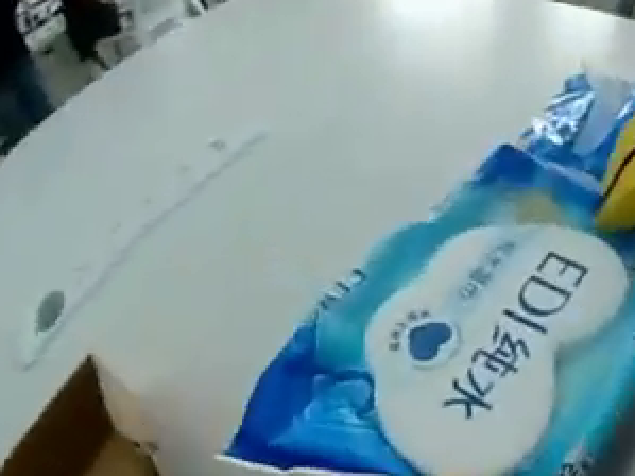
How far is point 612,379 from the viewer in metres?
0.113

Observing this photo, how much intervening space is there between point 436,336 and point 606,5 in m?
2.261

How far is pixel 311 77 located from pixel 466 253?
36.3 cm

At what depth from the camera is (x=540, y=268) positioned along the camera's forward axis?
5.83 inches

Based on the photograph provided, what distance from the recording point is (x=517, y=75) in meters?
0.378

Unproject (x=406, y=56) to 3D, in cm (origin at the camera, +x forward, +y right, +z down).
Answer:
(45.3, 8.7, -19.9)

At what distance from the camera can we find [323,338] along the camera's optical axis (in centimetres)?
15.3

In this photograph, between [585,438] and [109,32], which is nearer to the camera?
[585,438]

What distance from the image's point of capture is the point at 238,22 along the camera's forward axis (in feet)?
2.435

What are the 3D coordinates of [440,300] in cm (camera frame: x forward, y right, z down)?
(15.2, 4.3, 2.2)

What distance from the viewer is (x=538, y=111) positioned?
328mm

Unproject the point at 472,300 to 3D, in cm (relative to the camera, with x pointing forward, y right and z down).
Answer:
(14.7, 5.3, 2.1)

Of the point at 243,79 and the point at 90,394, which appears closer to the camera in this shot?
the point at 90,394

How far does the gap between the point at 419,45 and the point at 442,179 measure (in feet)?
0.818

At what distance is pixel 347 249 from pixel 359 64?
0.273m

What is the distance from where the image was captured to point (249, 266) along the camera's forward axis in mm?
293

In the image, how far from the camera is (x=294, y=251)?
11.42 inches

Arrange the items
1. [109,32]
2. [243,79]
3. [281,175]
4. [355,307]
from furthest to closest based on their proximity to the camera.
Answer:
1. [109,32]
2. [243,79]
3. [281,175]
4. [355,307]

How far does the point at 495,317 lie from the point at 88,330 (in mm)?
289

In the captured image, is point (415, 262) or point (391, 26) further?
point (391, 26)

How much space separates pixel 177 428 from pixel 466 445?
17.2 centimetres

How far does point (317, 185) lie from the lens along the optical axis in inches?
12.98

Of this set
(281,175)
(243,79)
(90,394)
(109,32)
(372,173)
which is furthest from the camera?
(109,32)
